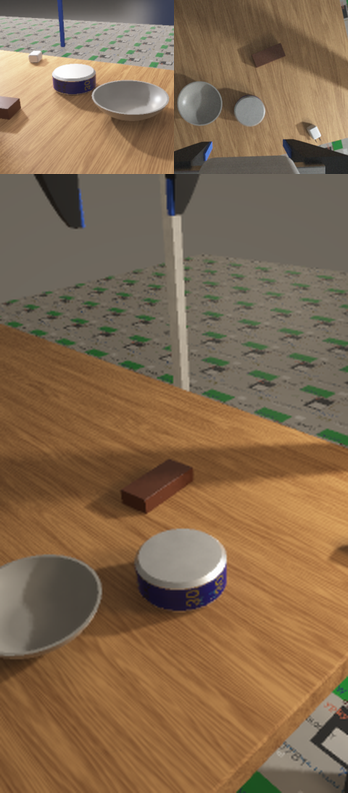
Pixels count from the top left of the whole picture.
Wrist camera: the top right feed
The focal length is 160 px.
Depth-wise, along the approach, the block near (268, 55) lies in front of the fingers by 29.4 cm.
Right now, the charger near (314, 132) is 36.0 cm from the gripper tips.
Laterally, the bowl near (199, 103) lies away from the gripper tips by 13.5 cm to the left.
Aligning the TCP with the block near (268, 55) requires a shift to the right.
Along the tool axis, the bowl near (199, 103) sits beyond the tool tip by 31.0 cm.
